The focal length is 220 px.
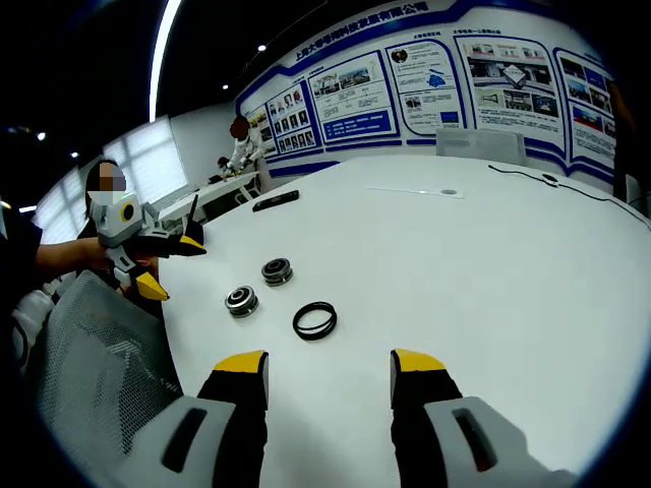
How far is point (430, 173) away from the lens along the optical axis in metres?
0.627

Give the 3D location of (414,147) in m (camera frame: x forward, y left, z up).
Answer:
(2.007, -0.917, 1.122)

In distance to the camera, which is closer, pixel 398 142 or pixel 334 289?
pixel 334 289

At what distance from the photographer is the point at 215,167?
12.126ft

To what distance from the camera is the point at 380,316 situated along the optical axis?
0.202 meters

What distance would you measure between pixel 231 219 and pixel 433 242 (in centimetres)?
60.7

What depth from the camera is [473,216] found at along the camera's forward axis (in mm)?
329

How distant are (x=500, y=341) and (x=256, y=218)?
1.975ft

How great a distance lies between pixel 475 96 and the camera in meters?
1.214

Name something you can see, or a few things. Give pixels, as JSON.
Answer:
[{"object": "black rubber ring", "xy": [314, 321]}]

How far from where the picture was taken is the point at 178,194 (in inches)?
130.56

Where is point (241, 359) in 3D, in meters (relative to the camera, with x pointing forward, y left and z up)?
(0.086, 0.041, -0.051)

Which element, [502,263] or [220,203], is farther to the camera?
[220,203]

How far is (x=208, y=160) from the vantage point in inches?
140.78

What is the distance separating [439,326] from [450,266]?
95 millimetres

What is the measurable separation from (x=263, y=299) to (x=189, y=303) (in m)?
0.144

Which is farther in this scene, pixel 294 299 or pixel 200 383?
pixel 294 299

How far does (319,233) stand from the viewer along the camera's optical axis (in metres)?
0.396
